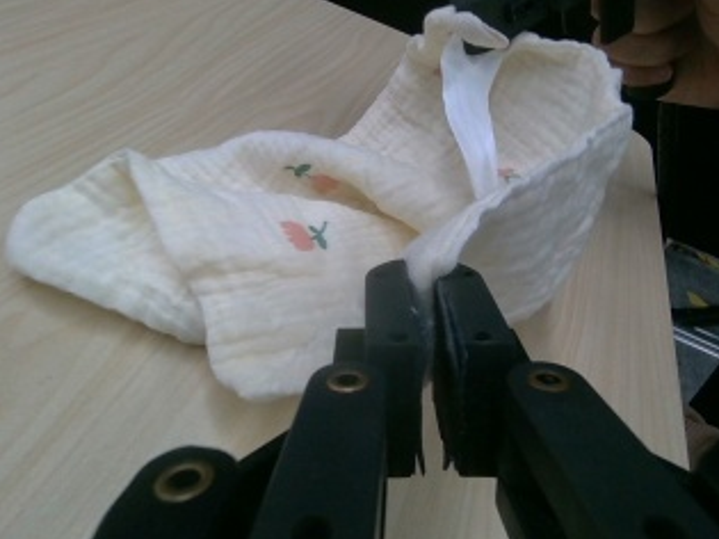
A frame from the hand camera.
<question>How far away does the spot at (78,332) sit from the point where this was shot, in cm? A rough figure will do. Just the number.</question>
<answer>18</answer>
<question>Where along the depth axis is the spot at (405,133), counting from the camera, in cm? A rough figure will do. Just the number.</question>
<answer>23</answer>
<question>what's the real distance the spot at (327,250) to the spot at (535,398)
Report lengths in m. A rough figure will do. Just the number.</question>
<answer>0.12</answer>
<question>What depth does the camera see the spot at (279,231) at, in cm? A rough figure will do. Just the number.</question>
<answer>18</answer>
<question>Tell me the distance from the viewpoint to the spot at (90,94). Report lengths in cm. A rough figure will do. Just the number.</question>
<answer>28</answer>
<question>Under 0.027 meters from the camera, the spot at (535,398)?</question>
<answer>no</answer>
